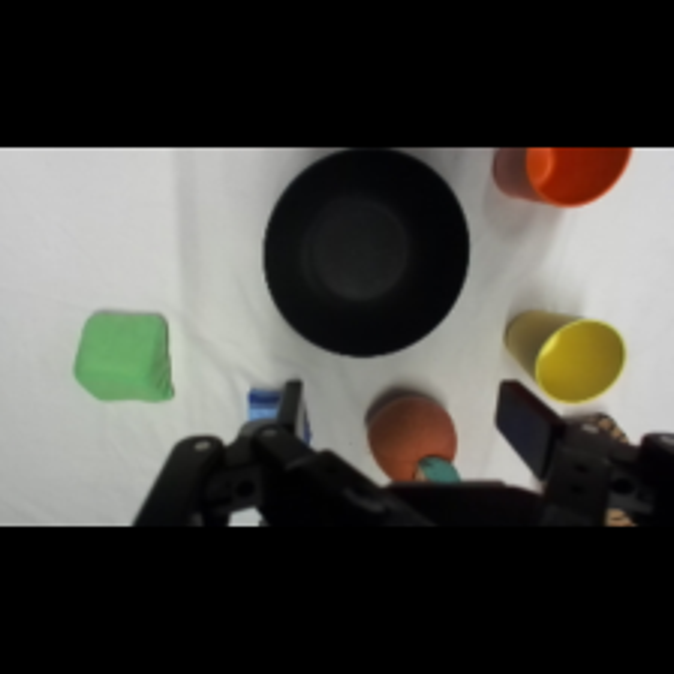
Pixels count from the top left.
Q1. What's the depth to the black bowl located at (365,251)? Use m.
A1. About 0.368 m from the camera.

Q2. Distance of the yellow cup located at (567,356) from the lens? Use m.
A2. The camera is 0.372 m from the yellow cup located at (567,356).

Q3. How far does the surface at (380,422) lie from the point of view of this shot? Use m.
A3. About 0.376 m.

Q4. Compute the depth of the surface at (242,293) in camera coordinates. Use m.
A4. 0.381 m from the camera.

